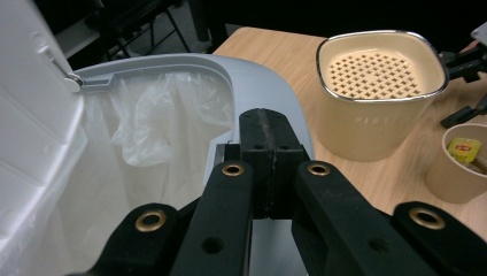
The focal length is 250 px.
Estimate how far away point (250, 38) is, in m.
0.65
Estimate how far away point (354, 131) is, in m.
0.33
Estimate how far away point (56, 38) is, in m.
1.65
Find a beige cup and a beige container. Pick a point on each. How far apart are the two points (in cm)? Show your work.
Beige cup: pixel (457, 184), depth ≈ 28.6 cm
Beige container: pixel (383, 70), depth ≈ 34.0 cm
Offset across the image ≈ 15.7 cm
Depth offset = 34.0 - 28.6 = 5.4 cm
Distance = sqrt(offset across the image^2 + depth offset^2) = sqrt(15.7^2 + 5.4^2) = 16.6 cm
